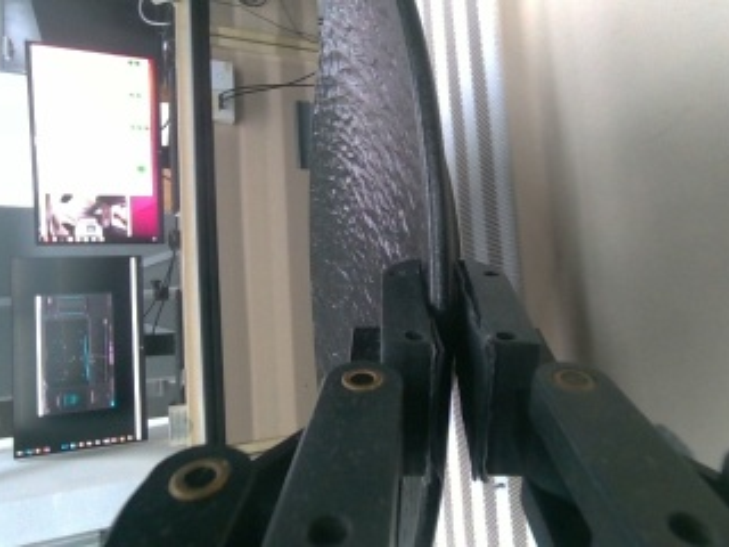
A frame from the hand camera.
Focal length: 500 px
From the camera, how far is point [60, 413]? 156.4 centimeters, roughly.
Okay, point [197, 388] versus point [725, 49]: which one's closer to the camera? Going with point [725, 49].
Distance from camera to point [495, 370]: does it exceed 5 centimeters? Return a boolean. true
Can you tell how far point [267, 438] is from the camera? The depth is 138.0 centimeters.
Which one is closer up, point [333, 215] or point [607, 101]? Closer: point [607, 101]
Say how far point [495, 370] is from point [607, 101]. Just about 13.5 centimeters.
